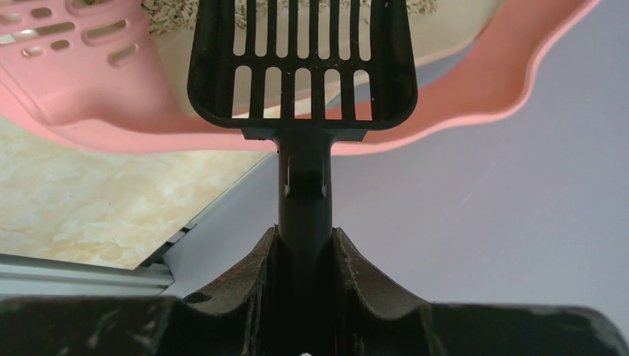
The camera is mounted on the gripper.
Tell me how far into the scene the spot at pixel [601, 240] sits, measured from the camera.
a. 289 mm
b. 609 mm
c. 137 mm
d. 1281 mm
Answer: a. 289 mm
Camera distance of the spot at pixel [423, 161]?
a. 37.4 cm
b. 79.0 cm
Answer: a. 37.4 cm
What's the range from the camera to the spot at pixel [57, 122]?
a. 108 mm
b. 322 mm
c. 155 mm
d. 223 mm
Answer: c. 155 mm
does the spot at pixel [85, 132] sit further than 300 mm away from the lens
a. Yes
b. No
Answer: b. No
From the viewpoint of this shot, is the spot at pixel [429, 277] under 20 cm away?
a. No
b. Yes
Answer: a. No
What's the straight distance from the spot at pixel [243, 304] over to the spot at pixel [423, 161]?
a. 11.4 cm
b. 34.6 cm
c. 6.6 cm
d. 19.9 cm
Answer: b. 34.6 cm
